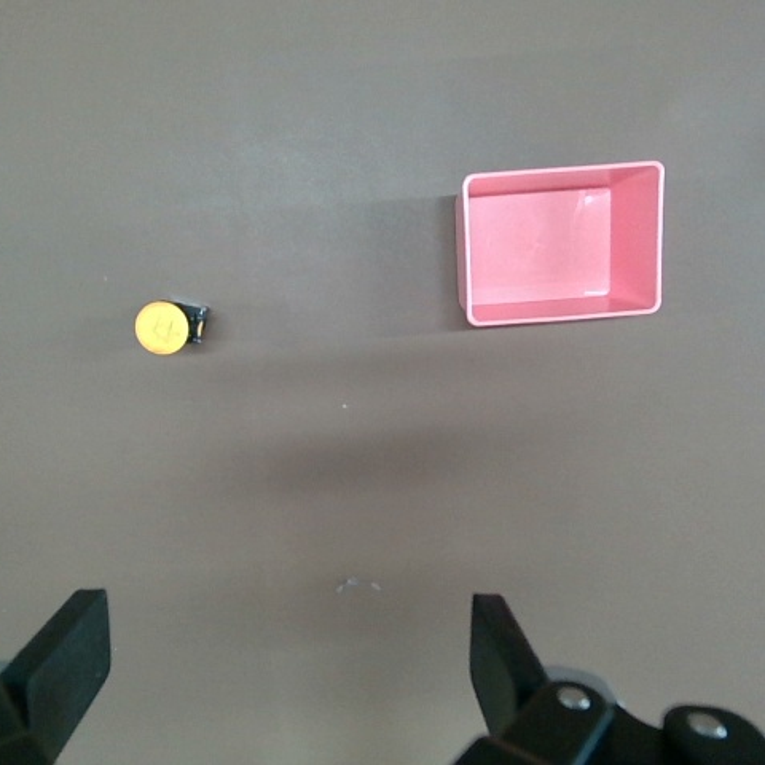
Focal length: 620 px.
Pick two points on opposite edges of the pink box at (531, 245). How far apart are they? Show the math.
Actual size ~ 14.8 cm
Edge pixels: (457, 251), (659, 237)
Size in the image = sqrt((659 - 457)**2 + (251 - 237)**2) = 202 px
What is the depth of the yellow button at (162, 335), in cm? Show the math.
Actual size ~ 3.8 cm
Edge pixels: (162, 302), (162, 354)
Size in the image = 354 - 302 = 52 px
Depth = focal length * actual size / size in the image = 620 * 3.8 / 52 = 45.3 cm
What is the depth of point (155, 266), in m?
0.519
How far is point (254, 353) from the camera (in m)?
0.533
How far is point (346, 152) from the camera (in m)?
0.501
